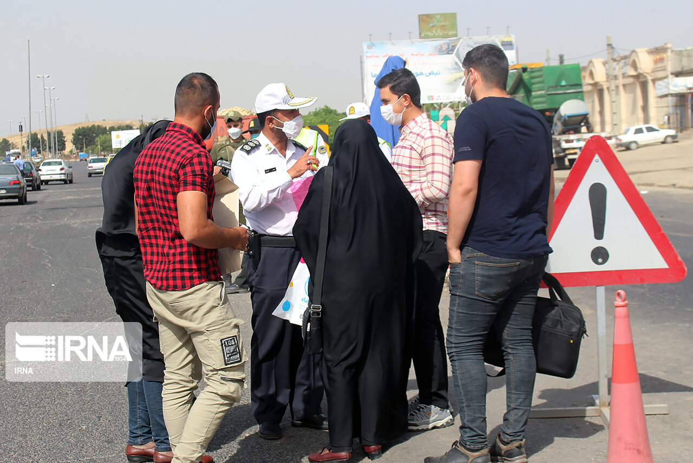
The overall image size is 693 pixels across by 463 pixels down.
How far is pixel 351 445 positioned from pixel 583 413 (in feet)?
4.85

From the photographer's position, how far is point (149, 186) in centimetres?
299

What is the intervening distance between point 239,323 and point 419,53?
39946 mm

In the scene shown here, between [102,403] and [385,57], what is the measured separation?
37568 millimetres

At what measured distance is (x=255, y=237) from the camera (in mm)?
3844

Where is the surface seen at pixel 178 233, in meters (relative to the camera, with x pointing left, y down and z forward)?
(0.78, 0.01, 3.00)

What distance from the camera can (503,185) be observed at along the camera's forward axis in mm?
3115

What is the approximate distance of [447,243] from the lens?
321cm

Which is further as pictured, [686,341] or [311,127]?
[311,127]

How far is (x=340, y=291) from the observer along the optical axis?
10.7ft

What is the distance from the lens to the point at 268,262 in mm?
3814

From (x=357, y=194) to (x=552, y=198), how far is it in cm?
105

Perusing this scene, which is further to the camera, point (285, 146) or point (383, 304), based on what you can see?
point (285, 146)

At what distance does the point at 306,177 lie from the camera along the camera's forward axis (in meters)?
3.94

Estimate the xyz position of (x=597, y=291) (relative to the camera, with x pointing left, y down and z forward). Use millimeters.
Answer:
(-1488, 357, 3832)

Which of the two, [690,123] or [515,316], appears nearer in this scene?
[515,316]

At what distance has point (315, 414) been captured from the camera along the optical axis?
155 inches

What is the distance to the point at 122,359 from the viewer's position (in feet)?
18.0

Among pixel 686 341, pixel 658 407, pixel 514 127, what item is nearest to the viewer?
pixel 514 127

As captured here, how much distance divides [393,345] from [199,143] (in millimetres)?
1424

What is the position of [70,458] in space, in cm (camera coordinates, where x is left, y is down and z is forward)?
(153, 125, 358)

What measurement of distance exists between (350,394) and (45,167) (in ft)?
141

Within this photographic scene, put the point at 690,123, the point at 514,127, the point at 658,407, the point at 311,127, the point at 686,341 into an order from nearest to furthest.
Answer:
the point at 514,127 → the point at 658,407 → the point at 686,341 → the point at 311,127 → the point at 690,123
